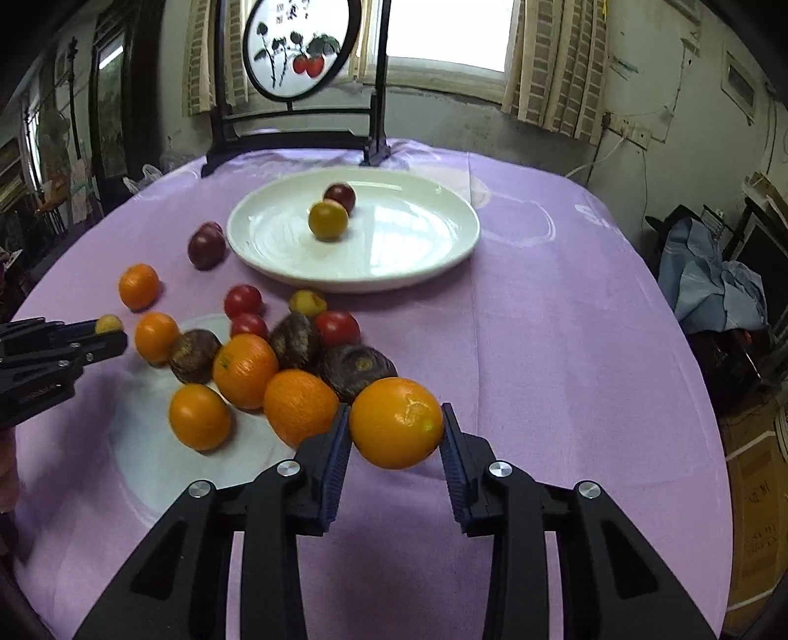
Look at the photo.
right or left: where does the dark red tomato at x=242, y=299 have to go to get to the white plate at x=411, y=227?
right
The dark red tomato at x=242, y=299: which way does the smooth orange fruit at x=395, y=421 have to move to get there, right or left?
left
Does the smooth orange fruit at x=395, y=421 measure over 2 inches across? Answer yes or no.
No.
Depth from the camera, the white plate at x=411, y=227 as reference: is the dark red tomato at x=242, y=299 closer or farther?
closer
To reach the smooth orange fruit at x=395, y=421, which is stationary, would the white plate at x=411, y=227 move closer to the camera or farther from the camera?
closer
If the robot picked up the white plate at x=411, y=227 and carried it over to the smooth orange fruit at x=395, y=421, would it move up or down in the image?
down
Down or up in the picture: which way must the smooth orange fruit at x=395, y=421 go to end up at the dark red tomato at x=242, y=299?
up
